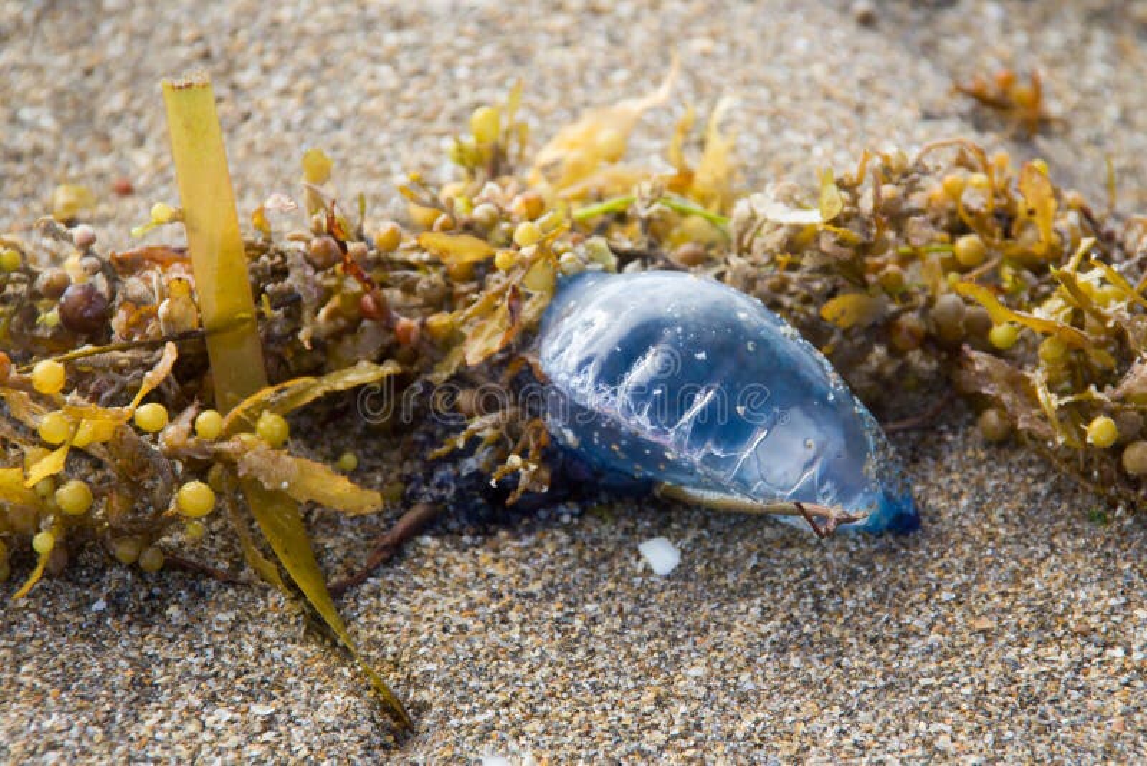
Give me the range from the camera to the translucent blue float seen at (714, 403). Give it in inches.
13.1 inches

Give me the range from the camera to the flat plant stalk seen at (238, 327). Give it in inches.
13.5 inches

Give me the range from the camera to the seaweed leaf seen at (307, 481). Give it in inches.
13.0 inches

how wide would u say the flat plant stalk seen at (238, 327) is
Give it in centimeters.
0.9 centimeters

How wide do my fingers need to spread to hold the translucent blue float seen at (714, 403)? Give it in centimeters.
4.1 centimeters

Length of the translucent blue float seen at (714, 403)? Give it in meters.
0.081 meters

